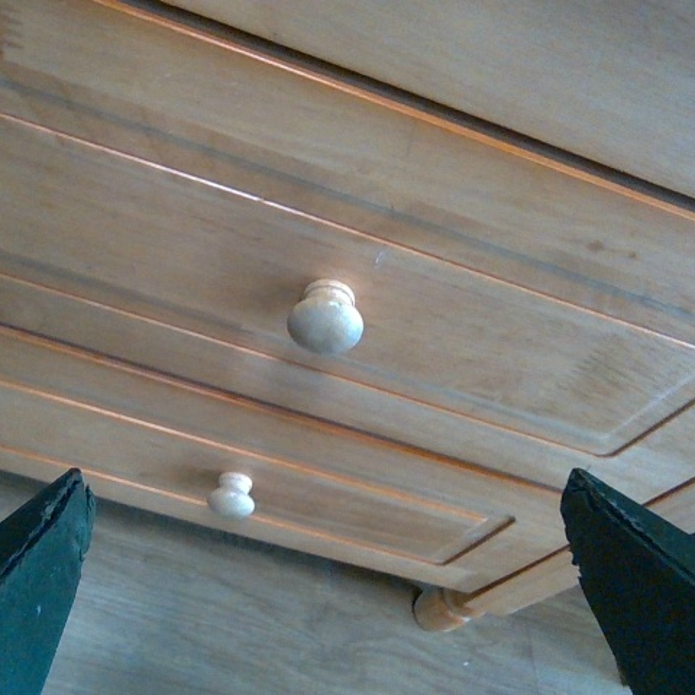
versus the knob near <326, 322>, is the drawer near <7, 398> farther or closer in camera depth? Farther
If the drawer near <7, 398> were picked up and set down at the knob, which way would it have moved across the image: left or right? Right
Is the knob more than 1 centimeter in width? Yes
